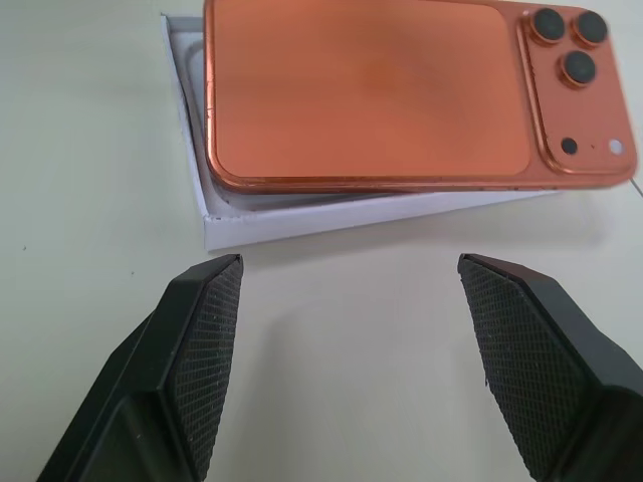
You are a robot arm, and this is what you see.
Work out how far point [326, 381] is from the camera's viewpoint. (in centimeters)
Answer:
12.5
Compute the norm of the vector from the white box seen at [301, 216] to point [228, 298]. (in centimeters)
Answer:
4.8
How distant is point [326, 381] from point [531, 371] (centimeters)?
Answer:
7.0
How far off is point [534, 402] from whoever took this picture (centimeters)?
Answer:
6.8
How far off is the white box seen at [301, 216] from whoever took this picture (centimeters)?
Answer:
13.0
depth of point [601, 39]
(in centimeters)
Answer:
16.2
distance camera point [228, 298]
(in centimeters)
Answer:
9.0
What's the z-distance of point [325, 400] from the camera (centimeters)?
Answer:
12.3
